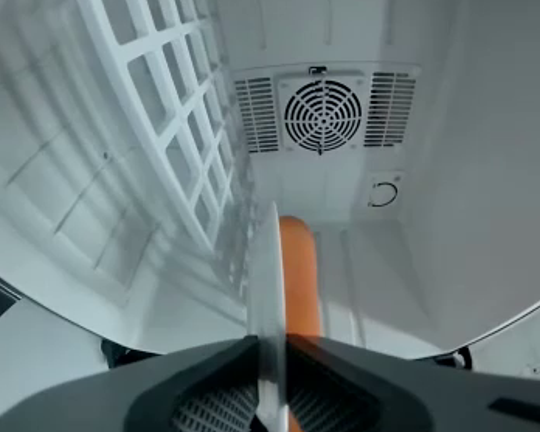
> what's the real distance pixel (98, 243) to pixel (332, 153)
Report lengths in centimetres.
Looks like 28.9 cm.
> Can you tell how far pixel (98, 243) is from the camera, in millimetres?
Somewhere near 227 mm.
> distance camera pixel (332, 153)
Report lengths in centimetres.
Roughly 26.7 cm.
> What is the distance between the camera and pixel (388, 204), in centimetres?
Somewhere near 32.4 cm.
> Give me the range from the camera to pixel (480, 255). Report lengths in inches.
Somewhere near 6.9 in.
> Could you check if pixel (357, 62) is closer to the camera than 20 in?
Yes.
